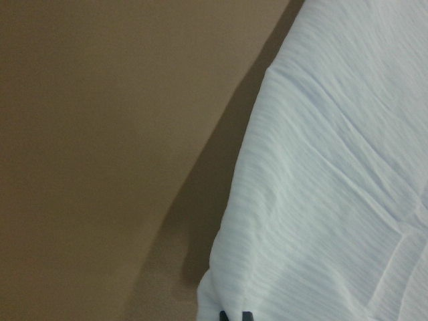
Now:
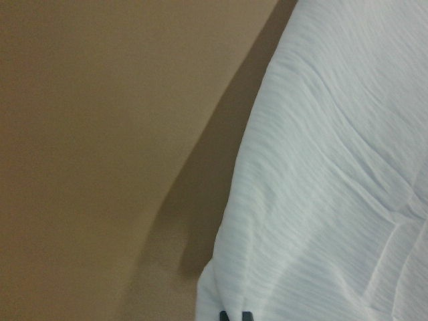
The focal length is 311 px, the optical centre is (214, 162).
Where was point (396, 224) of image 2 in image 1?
[403, 234]
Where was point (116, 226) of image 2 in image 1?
[119, 231]
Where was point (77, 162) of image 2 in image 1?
[82, 166]
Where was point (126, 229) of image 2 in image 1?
[129, 235]
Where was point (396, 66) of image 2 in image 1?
[405, 74]
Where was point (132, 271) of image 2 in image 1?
[134, 277]
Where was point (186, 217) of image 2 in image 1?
[189, 223]
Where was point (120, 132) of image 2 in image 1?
[125, 137]
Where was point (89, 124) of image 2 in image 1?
[94, 128]
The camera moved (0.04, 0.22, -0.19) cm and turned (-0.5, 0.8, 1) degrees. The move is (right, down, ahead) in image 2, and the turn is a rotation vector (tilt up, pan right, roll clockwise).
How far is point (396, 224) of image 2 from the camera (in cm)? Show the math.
Same point in image 1: (403, 234)
Lens distortion: small
With the camera's turn undone = (403, 234) rotated by (0.5, -0.8, -1) degrees = (398, 227)
Shift in y = 227 − 224 = 3 px, too small to triangulate
Estimated depth ≈ 22.6 cm
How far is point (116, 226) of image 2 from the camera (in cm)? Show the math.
Same point in image 1: (119, 231)
Lens distortion: small
With the camera's turn undone = (119, 231) rotated by (0.5, -0.8, -1) degrees = (116, 230)
Shift in y = 230 − 226 = 4 px, too small to triangulate
Estimated depth ≈ 16.9 cm
